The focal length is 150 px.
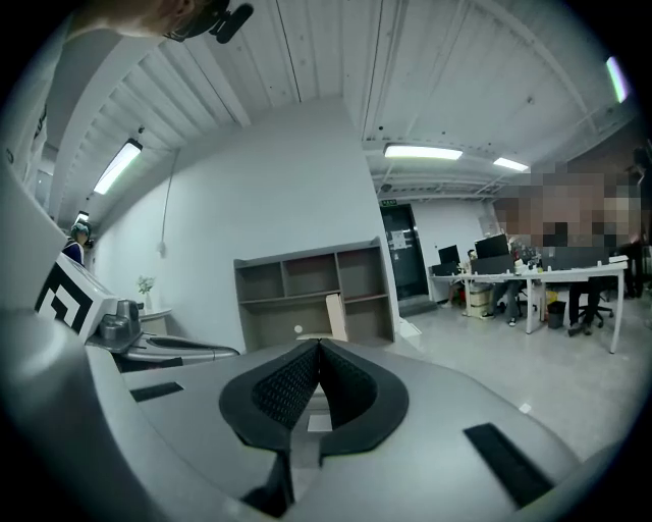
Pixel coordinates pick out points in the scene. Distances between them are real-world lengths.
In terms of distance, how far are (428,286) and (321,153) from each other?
11.206 ft

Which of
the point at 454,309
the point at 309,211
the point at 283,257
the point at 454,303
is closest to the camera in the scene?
the point at 283,257

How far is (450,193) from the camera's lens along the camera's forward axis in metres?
3.017

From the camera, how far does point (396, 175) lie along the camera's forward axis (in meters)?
2.325

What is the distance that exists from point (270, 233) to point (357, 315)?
75.9cm

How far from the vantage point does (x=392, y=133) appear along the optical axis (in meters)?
1.586

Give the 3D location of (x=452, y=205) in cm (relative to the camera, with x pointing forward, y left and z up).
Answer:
(323.5, -340.0, 148.3)

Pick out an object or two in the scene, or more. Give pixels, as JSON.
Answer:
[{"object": "hutch", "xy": [312, 290]}]

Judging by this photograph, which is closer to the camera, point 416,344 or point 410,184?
point 416,344

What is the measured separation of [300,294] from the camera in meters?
0.911

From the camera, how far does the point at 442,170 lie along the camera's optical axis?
230.3 cm

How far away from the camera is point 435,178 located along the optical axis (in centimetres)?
239.9

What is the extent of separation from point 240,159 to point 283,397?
1.523 metres

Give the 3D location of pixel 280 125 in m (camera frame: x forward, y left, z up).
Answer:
(1.078, 0.382, 1.202)

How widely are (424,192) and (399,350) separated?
3796mm

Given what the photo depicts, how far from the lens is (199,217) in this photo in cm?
104.2

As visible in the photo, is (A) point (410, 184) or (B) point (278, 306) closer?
(B) point (278, 306)

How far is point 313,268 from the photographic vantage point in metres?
0.945
